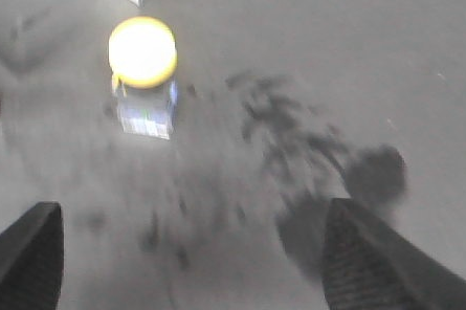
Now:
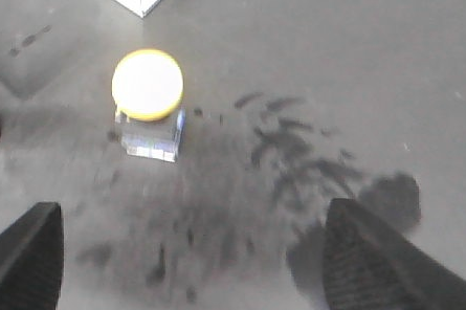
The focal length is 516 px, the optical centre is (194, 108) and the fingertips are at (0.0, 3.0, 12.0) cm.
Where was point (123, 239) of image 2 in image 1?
[117, 206]
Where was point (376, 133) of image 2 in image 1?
[362, 110]
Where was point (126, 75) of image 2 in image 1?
[121, 44]
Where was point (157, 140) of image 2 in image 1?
[150, 110]
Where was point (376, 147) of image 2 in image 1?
[361, 122]
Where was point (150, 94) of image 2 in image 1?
[144, 60]
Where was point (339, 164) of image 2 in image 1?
[326, 139]
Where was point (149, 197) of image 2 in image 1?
[142, 167]
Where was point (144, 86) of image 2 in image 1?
[139, 51]
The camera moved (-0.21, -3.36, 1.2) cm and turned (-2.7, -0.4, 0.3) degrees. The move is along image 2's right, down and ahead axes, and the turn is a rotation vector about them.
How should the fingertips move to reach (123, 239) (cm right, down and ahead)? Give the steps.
Same point in image 1: (117, 206)
Lens distortion: small
With the camera's turn undone = (117, 206) rotated by (2.7, 0.4, -0.3) degrees = (122, 181)
Disparity in y = 181 - 239 = -58 px
Pixels from centre = 181 - 108 = 73 px
Depth = (focal length × move down - pixels from centre × move ahead) / disparity = (516 × (-3.36) - 73 × 1.2) / (-58) = (-1733.76 - 87.6) / (-58) = -1821.36 / (-58) = 31.4 cm
Right of the camera = (x - centre x) × depth / focal length = (123 - 194) × 31.4 / 516 = -4.3 cm
Down from the camera = (y - centre y) × depth / focal length = (239 - 108) × 31.4 / 516 = 8.0 cm
From the fingertips = (right, down, depth) - fingertips = (-4.3, 8.0, 31.4) - (0.0, 3.0, 12.0) = (-4.3, 5.0, 19.4) cm
Between the fingers? no
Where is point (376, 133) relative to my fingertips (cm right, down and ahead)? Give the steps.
Same point in image 1: (362, 110)
Lens distortion: small
With the camera's turn undone = (362, 110) rotated by (2.7, 0.4, -0.3) degrees = (366, 85)
Disparity in y = 85 - 133 = -48 px
Pixels from centre = 85 - 108 = -23 px
Depth = (focal length × move down - pixels from centre × move ahead) / disparity = (516 × (-3.36) - (-23) × 1.2) / (-48) = (-1733.76 - (-27.6)) / (-48) = -1706.16 / (-48) = 35.5 cm
Right of the camera = (x - centre x) × depth / focal length = (376 - 194) × 35.5 / 516 = 12.5 cm
Down from the camera = (y - centre y) × depth / focal length = (133 - 108) × 35.5 / 516 = 1.7 cm
From the fingertips = (right, down, depth) - fingertips = (12.5, 1.7, 35.5) - (0.0, 3.0, 12.0) = (12.5, -1.3, 23.5) cm
Between the fingers? no
